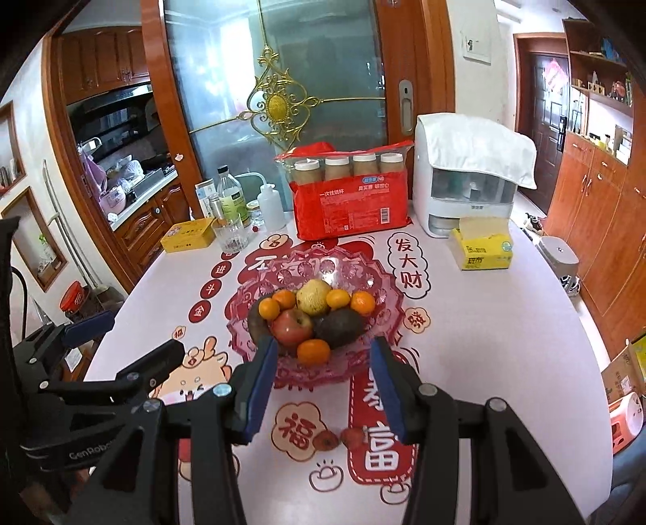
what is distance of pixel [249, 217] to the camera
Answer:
28.4 inches
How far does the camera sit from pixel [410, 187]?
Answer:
26.0 inches
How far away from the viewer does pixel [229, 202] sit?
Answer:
25.4 inches
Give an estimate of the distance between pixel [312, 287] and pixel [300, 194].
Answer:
9.6 inches
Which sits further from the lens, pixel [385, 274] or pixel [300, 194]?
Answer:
pixel [300, 194]
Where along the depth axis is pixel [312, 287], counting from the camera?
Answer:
15.6 inches
